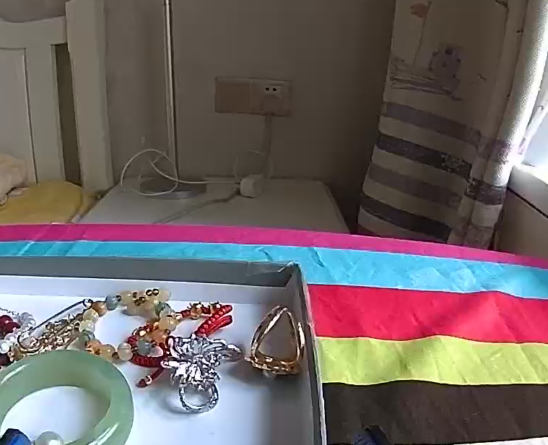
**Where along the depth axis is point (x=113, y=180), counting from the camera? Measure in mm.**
1077

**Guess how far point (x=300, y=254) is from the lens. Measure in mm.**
376

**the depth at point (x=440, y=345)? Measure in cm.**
26.6

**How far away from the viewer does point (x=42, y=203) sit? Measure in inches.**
35.1

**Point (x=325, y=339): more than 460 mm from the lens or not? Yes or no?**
No

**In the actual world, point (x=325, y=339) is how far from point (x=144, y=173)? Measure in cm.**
85.0

